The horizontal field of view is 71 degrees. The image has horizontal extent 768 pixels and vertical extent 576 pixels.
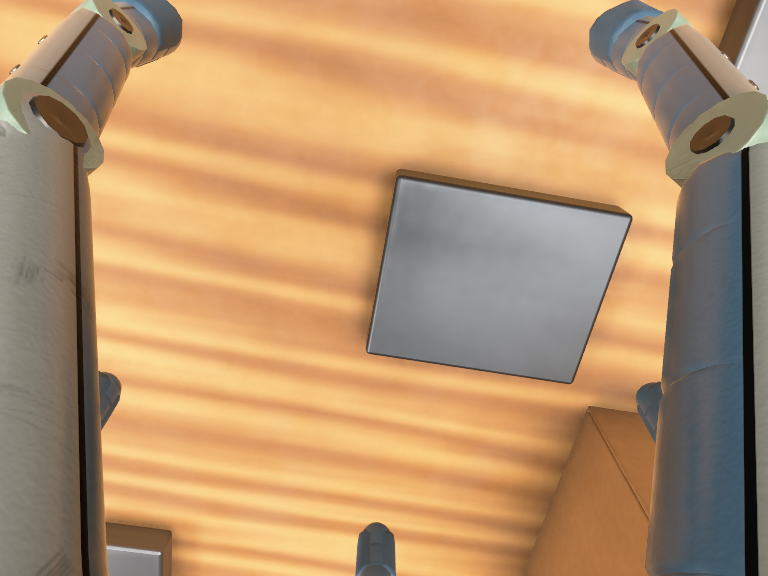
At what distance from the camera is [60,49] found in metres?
0.081

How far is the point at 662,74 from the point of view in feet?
0.294

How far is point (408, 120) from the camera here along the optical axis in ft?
0.950

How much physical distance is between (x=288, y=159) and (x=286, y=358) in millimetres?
129

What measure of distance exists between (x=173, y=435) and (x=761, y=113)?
38.7 cm

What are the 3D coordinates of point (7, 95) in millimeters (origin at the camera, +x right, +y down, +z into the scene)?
(-44, -23, 63)

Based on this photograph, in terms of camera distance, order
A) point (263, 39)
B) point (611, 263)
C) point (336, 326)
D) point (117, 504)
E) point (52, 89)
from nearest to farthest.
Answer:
point (52, 89), point (263, 39), point (611, 263), point (336, 326), point (117, 504)

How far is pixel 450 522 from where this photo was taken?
40.5 cm

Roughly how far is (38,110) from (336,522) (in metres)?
0.396

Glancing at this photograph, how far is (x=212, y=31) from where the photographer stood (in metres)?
0.273

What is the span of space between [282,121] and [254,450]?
0.745 feet

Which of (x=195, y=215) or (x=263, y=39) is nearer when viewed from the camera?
(x=263, y=39)

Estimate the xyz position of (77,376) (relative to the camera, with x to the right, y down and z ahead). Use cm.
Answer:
(-2.8, 0.8, 4.9)

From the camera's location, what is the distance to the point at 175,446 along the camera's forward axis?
1.245 ft

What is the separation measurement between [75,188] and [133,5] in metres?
0.075

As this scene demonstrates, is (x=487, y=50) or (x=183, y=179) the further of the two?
(x=183, y=179)

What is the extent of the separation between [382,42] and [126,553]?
38.8 centimetres

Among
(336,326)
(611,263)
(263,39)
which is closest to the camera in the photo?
(263,39)

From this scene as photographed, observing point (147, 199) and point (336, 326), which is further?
point (336, 326)

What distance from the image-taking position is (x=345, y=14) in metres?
0.270

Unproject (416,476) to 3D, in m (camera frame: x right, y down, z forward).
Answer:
(0.023, 0.136, 0.388)

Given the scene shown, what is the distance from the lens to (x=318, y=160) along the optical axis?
0.299 m

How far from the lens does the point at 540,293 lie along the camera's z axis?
30.5 centimetres
